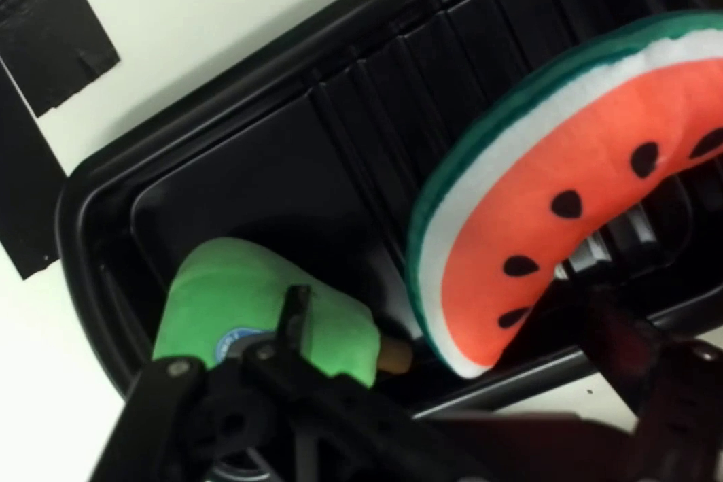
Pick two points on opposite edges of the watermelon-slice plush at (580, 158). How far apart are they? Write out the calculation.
True span ≈ 4.7 cm
Opposite edges: (519, 85), (624, 210)
Span in the image = √((624 - 519)² + (210 - 85)²) = 163 px
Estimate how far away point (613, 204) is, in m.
0.14
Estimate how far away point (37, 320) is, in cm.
24.7
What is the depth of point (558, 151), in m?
0.13
